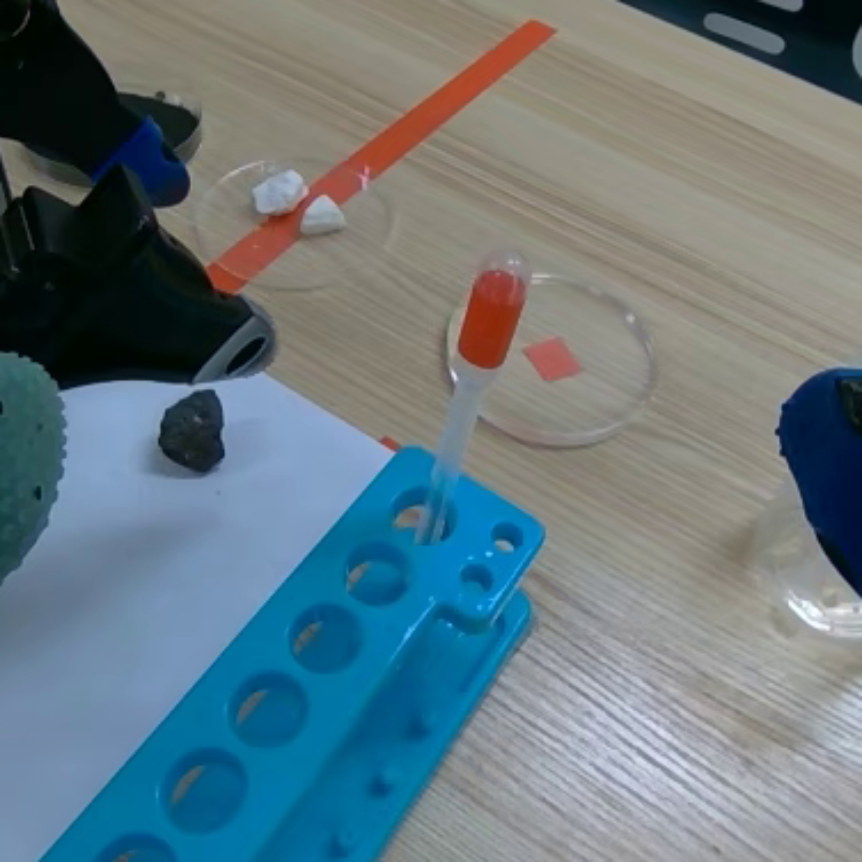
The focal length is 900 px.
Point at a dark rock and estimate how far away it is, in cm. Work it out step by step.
Location: (191, 425)
Opposite edges: (159, 431), (221, 431)
Apparent span = 221 - 159 = 62 px
Physical span: about 2.2 cm
Depth = focal length * physical span / apparent span = 900 * 2.2 / 62 = 31.9 cm
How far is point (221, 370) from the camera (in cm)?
27.4
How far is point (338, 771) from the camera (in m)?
0.267
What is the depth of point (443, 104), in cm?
50.1
